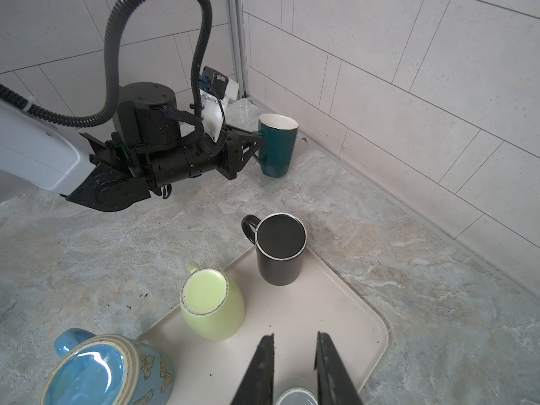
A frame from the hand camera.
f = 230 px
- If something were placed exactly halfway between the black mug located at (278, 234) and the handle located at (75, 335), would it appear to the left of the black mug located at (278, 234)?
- Yes.
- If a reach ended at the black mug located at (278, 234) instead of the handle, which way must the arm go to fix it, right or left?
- Left.
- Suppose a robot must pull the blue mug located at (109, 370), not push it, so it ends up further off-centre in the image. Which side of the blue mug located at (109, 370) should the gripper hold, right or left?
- Left.
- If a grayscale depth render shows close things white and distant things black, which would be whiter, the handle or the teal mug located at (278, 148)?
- The handle.
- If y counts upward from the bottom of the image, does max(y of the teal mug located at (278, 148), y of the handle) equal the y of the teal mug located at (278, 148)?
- Yes.
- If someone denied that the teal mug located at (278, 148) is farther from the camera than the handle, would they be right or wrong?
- Wrong.
